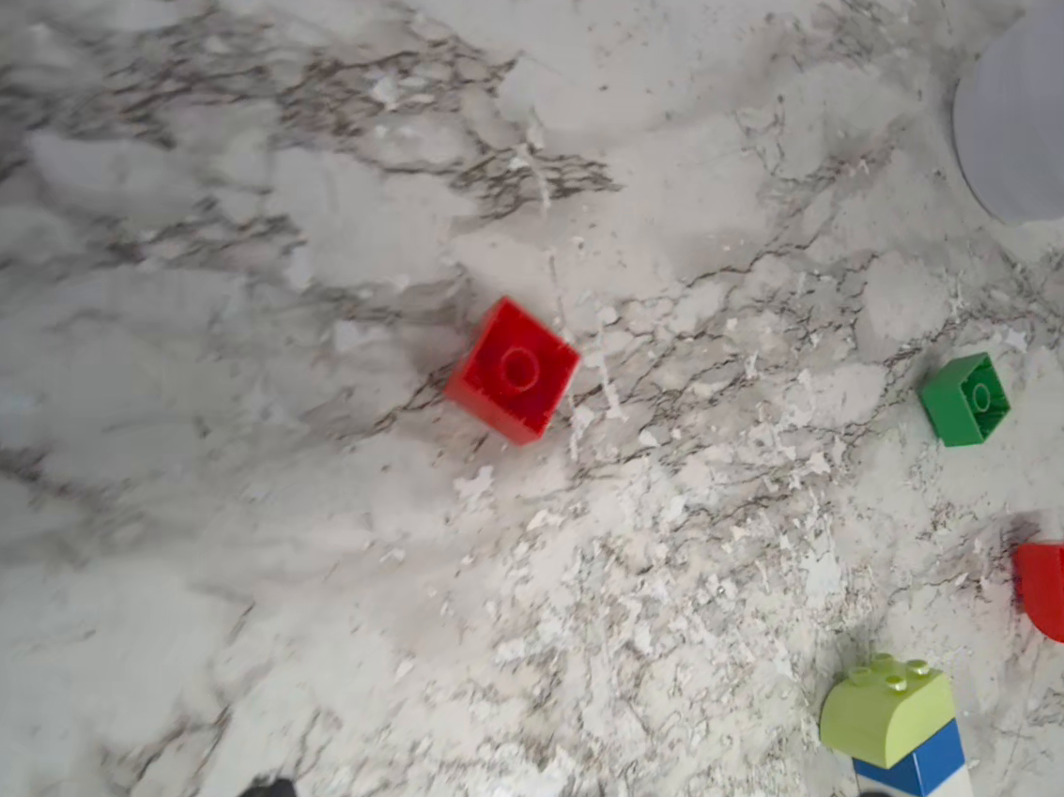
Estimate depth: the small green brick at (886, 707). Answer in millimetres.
255
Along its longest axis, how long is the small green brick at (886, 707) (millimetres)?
53
